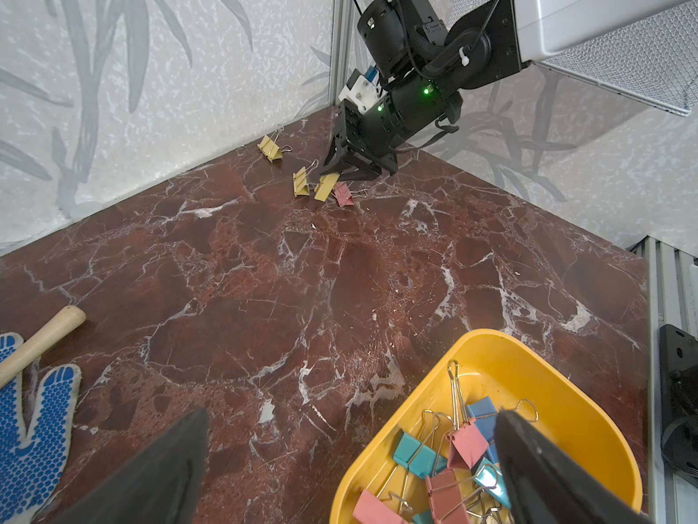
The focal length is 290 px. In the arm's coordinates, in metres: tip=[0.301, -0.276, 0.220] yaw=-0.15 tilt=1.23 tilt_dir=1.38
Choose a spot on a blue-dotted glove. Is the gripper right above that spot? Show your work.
Blue-dotted glove: at (2, 464)
Where the gripper would land: (320, 505)
Offset right in the image ~ -0.254 m
Offset up in the image ~ 0.021 m
Image right, in the arm's axes = (cos(yaw), sin(yaw)) = (cos(-0.15), sin(-0.15)) = (0.989, -0.149)
Image up, in the arm's axes = (-sin(yaw), cos(yaw)) = (0.149, 0.989)
Move = offset right * image right + offset up * image up = -0.254 * (0.989, -0.149) + 0.021 * (0.149, 0.989) = (-0.248, 0.059) m
Goal = tip + move = (0.301, -0.276) + (-0.248, 0.059) = (0.053, -0.217) m
Length of the move = sqrt((-0.248)**2 + 0.059**2) = 0.255 m
Lined up (within 0.02 m)? 0.255 >= 0.02, so no
